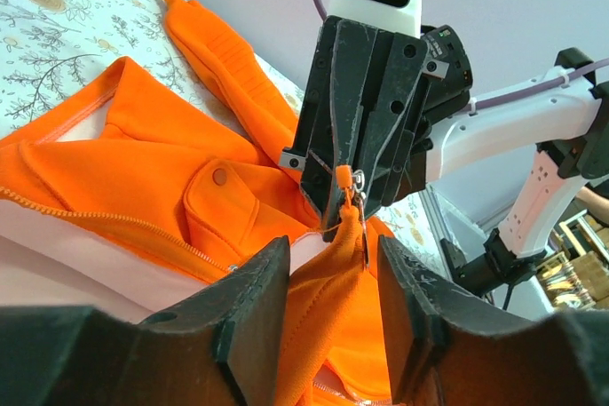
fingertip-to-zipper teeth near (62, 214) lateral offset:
16.0 centimeters to the left
